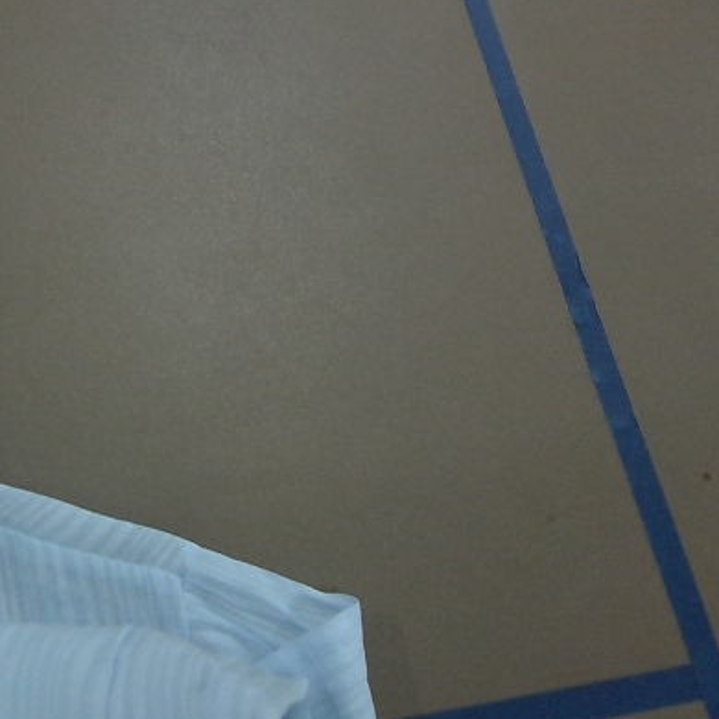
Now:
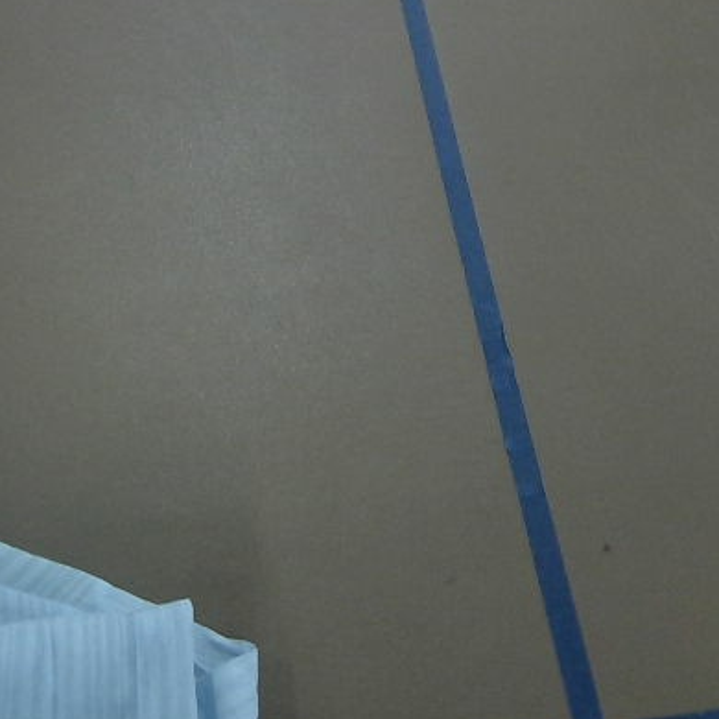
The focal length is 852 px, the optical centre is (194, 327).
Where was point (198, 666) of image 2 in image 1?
[298, 624]
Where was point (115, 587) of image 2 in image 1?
[205, 548]
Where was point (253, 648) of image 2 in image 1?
[355, 601]
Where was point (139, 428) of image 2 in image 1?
[212, 383]
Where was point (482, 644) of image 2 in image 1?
[587, 582]
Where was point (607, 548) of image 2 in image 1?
[707, 476]
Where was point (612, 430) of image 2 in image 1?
[701, 356]
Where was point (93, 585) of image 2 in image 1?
[181, 547]
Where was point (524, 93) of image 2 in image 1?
[576, 17]
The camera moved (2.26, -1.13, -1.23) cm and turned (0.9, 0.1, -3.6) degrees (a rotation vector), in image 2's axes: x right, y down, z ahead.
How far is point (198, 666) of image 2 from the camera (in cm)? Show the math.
Match in image 1: (298, 624)
Lens distortion: small
Corrected for the turn = (298, 624) rotated by (-0.9, -0.1, 3.6) degrees = (278, 645)
Shift in x = 278 - 198 = 80 px
Pixels from centre = 278 - 194 = 84 px
Depth = (focal length * move right - pixels from centre * move ahead) / shift = (852 * 2.26 - 84 * (-1.23)) / 80 = (1925.52 - (-103.32)) / 80 = 2028.84 / 80 = 25.4 cm
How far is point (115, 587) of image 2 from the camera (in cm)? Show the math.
Match in image 1: (205, 548)
Lens distortion: small
Corrected for the turn = (205, 548) rotated by (-0.9, -0.1, 3.6) degrees = (189, 563)
Shift in x = 189 - 115 = 74 px
Pixels from centre = 189 - 194 = -5 px
Depth = (focal length * move right - pixels from centre * move ahead) / shift = (852 * 2.26 - (-5) * (-1.23)) / 74 = (1925.52 - 6.15) / 74 = 1919.37 / 74 = 25.9 cm
